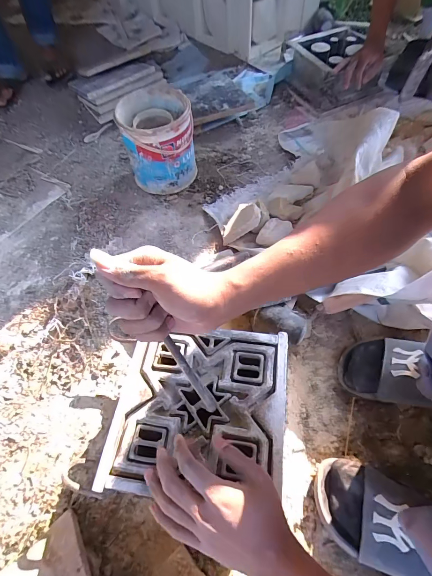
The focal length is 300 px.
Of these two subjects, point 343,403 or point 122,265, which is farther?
point 343,403

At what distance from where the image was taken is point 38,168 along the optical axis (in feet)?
2.978

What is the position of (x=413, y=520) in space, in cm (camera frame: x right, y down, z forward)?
(23.4, 27.5, 35.4)

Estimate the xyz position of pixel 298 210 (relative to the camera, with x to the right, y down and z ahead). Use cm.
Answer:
(19.6, -18.5, 71.1)

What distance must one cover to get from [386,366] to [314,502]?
241 millimetres

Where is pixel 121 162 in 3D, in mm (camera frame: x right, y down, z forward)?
(-278, -368, 880)

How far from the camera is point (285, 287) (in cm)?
31.4

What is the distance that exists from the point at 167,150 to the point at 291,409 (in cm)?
61.3

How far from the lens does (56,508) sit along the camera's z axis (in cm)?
46.6

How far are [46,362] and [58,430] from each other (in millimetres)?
134

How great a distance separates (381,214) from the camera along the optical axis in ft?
0.973

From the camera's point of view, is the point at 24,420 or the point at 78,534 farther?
the point at 24,420

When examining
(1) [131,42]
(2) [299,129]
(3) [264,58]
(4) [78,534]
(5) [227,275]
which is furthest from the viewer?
(1) [131,42]

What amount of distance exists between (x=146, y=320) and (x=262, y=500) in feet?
0.743

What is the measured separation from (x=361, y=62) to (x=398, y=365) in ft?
3.008

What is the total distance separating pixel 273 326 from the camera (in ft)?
1.778

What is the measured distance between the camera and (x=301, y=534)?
0.440 m

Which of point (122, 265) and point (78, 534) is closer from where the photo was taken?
point (122, 265)

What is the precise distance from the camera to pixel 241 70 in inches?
42.19

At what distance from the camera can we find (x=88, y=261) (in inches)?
27.25

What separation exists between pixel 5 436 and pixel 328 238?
2.029ft

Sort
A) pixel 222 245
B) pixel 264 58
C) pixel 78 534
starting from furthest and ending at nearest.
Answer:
1. pixel 264 58
2. pixel 222 245
3. pixel 78 534

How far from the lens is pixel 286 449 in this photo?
0.484m
